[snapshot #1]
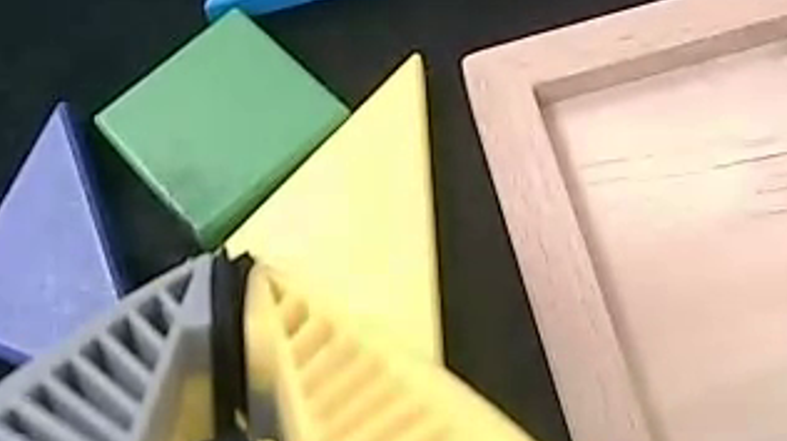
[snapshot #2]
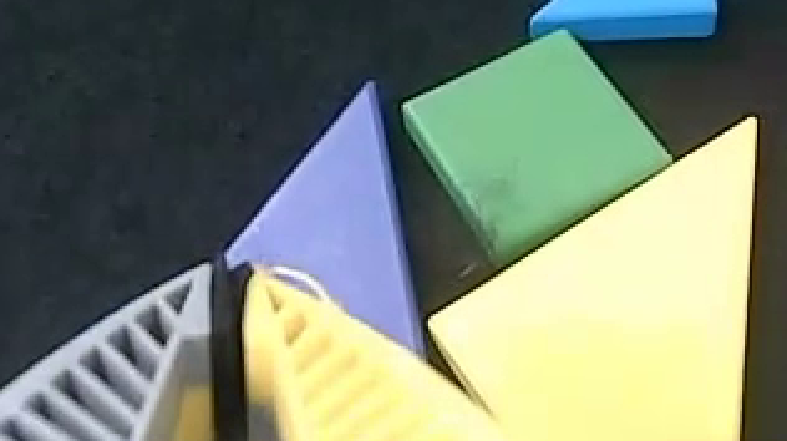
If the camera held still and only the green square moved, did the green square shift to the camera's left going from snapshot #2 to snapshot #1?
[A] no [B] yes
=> B
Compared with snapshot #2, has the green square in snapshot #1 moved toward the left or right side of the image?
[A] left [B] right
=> A
